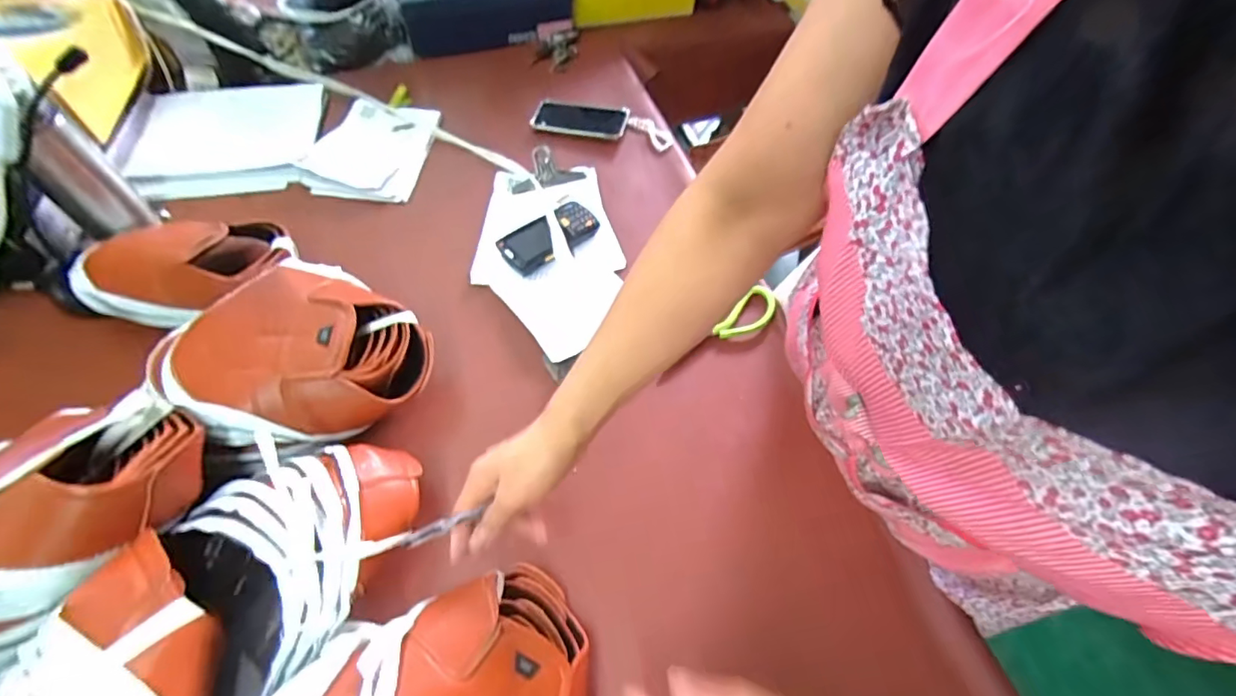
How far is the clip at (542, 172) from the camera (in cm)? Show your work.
Endpoints: (509, 189), (584, 172)
Real size ≈ 11.9 cm
Size in pixels = √((584 - 509)² + (189 - 172)²) = 77 px
Focal length ≈ 530 px
Distance from the camera = focal length × real size / size in pixels = 530 × 11.9 / 77 = 81.9 cm
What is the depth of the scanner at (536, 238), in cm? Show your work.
Endpoints: (506, 261), (590, 212)
Real size ≈ 13.9 cm
Size in pixels = √((590 - 506)² + (261 - 212)²) = 97 px
Distance from the camera = focal length × real size / size in pixels = 530 × 13.9 / 97 = 75.9 cm
